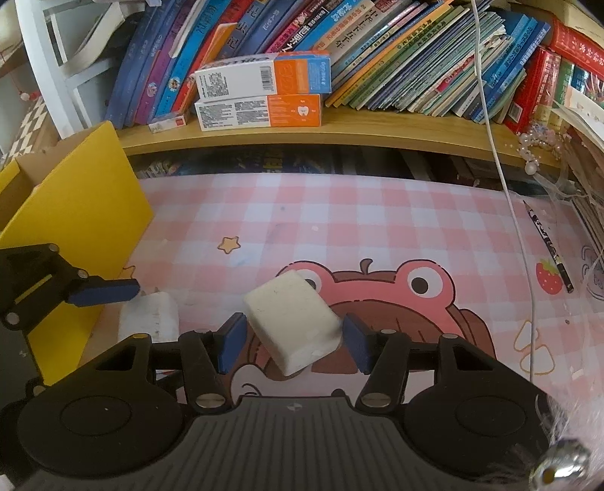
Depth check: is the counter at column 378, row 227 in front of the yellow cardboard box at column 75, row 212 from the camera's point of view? No.
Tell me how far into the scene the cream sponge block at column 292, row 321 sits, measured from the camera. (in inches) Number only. 5.8
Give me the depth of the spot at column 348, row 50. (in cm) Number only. 26.0
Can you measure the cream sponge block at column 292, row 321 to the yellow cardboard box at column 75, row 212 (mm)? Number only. 185
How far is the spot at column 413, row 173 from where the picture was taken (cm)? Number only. 39.7
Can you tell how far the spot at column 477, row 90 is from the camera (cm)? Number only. 26.1
